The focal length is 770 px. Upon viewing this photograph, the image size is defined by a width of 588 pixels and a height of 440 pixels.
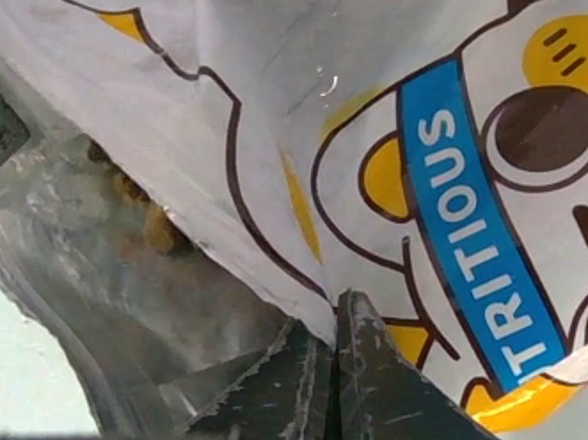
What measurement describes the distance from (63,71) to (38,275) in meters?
0.069

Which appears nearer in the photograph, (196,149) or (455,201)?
(196,149)

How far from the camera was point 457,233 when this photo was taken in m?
0.167

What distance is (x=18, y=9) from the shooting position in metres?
0.162

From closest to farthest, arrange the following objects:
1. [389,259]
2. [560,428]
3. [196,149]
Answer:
[196,149] < [389,259] < [560,428]

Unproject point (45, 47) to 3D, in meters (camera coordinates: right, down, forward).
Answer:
(-0.051, -0.035, 0.159)

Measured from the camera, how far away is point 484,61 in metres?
0.169

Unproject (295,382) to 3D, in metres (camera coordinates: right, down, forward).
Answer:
(0.000, 0.021, 0.097)

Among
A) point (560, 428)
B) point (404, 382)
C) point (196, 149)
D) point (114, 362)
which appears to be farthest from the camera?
point (560, 428)

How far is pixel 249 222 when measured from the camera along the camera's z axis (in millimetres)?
135

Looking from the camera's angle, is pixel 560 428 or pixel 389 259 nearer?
pixel 389 259

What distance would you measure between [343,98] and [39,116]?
2.50 inches

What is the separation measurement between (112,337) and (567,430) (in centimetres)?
25.2

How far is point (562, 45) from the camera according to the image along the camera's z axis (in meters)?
0.171

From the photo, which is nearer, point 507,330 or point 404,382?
point 404,382

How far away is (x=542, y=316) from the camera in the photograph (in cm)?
17.3

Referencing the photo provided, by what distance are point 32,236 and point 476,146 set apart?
4.56 inches

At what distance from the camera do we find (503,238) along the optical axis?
169 mm

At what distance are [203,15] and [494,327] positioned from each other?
0.092 metres

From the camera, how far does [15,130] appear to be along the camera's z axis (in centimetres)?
16.5

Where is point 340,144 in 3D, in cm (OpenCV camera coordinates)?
(1.0, -1.6, 16.0)

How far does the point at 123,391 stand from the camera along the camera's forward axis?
203 millimetres
